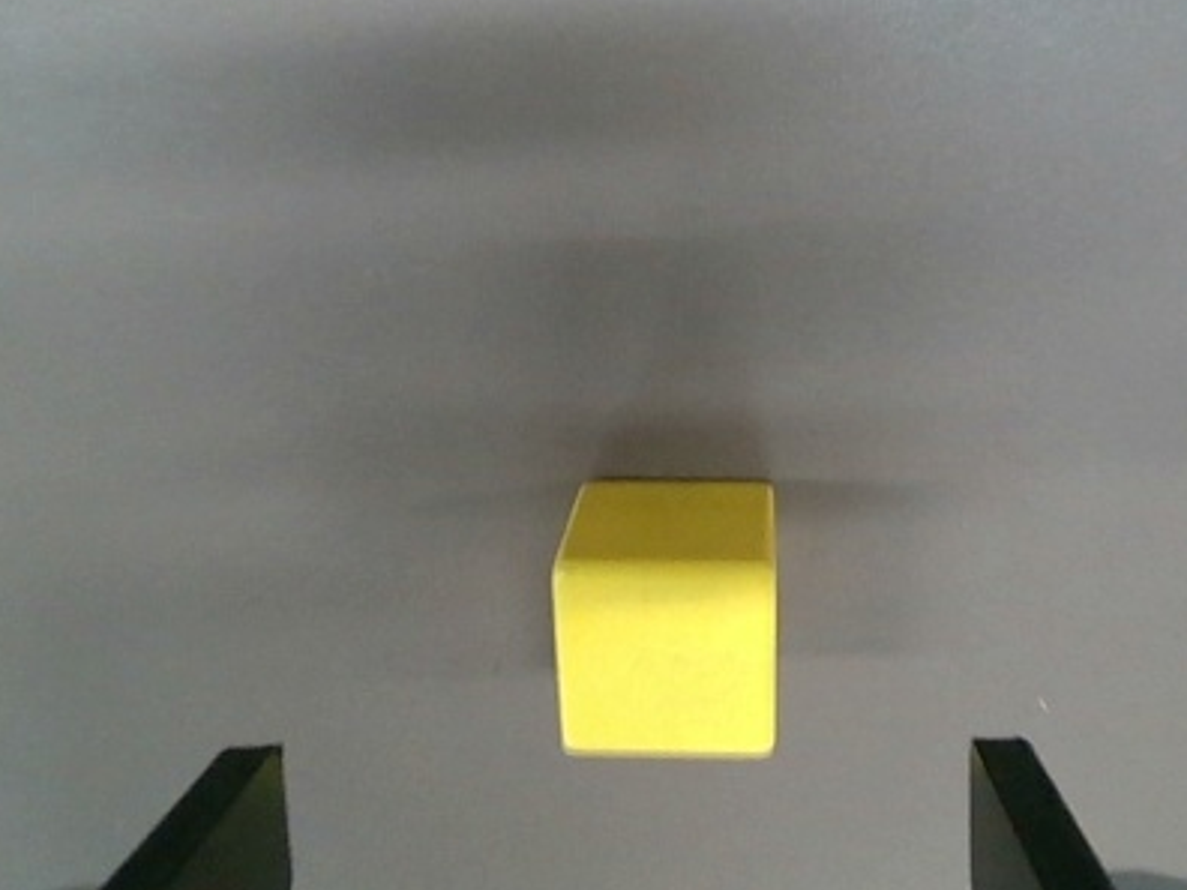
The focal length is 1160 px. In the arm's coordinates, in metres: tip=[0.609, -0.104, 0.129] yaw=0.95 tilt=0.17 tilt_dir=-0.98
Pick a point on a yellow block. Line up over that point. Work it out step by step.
Yellow block: at (669, 561)
Going straight down, the gripper lands at: (690, 425)
Error right in the image ≈ -0.001 m
Error up in the image ≈ -0.017 m
Image right, in the arm's axes = (cos(yaw), sin(yaw)) = (cos(0.95), sin(0.95)) = (0.582, 0.813)
Image up, in the arm's axes = (-sin(yaw), cos(yaw)) = (-0.813, 0.582)
Move = error right × image right + error up × image up = -0.001 × (0.582, 0.813) + (-0.017) × (-0.813, 0.582) = (0.013, -0.011) m
Goal = tip + move = (0.609, -0.104) + (0.013, -0.011) = (0.622, -0.115) m
Distance to move = √(0.013² + (-0.011)²) = 0.017 m
Lined up already (within 0.02 m)? 0.017 < 0.02, so yes
